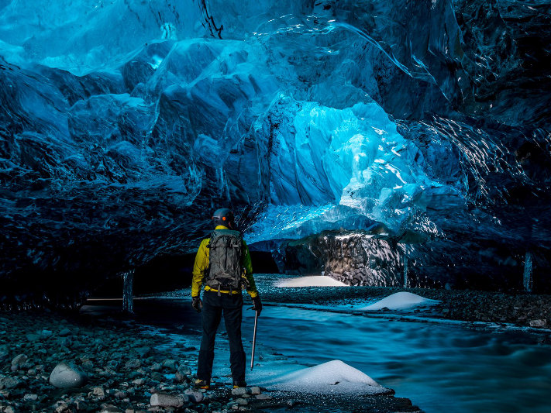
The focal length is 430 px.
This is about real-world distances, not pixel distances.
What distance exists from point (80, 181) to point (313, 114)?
7369mm

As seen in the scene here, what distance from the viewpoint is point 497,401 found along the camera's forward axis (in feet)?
13.9

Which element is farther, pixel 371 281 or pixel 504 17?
pixel 371 281

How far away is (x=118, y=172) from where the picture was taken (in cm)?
786

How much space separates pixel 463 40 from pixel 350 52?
7.15ft

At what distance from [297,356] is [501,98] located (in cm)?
524

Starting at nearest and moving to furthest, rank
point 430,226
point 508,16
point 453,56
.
point 508,16 < point 453,56 < point 430,226

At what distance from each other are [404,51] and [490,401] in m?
5.10

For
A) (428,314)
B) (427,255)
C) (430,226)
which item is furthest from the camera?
(427,255)

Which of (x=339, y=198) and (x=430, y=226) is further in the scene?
(x=430, y=226)

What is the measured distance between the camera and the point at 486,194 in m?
12.2

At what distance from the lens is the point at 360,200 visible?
19.4 m

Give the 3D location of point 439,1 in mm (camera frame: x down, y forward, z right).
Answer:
(-2848, 6037, 2287)

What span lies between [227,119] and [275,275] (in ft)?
70.0

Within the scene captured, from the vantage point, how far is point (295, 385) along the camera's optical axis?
13.9 ft

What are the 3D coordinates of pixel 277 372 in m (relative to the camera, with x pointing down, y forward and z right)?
(1.88, 4.92, 0.02)

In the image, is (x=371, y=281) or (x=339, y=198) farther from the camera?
(x=371, y=281)

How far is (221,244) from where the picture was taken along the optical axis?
420cm

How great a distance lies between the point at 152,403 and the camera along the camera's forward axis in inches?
132

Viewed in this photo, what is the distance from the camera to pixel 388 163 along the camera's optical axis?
17.4 metres

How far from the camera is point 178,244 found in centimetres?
1309

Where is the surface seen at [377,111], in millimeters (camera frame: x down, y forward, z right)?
(-3169, 14547, 3403)

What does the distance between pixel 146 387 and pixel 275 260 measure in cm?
2929
